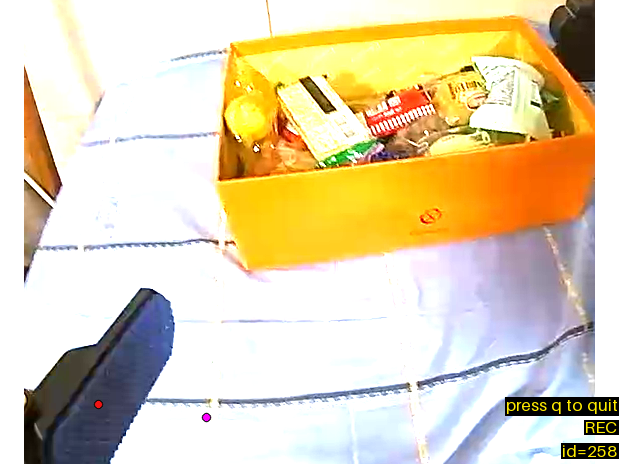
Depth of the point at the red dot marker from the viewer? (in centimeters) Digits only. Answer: 8.5
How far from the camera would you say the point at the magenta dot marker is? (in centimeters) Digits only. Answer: 39.1
